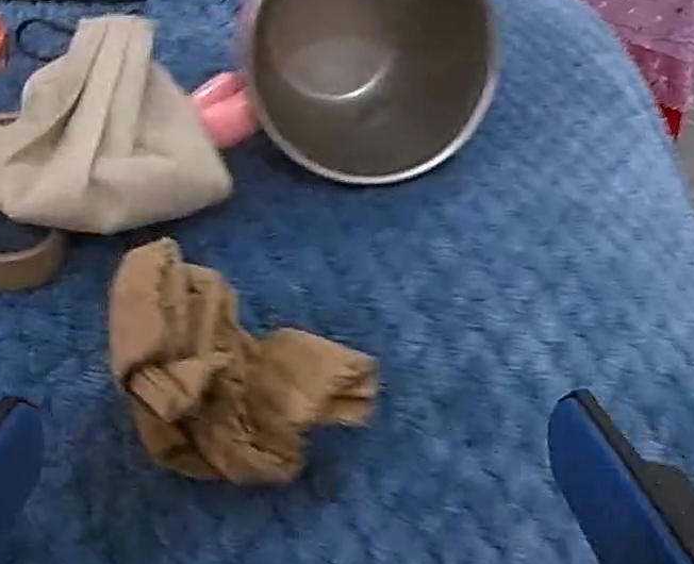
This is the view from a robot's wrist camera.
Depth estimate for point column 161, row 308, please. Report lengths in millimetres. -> I'd say 118 millimetres.
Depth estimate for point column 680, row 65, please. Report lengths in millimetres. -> Close to 846 millimetres.
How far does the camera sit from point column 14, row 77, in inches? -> Its depth is about 8.6 inches.
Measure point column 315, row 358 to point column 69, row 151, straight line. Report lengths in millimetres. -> Looks like 82 millimetres.
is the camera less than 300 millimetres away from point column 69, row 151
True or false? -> True
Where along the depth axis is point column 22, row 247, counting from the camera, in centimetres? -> Point column 22, row 247 sits about 16.4 centimetres away.
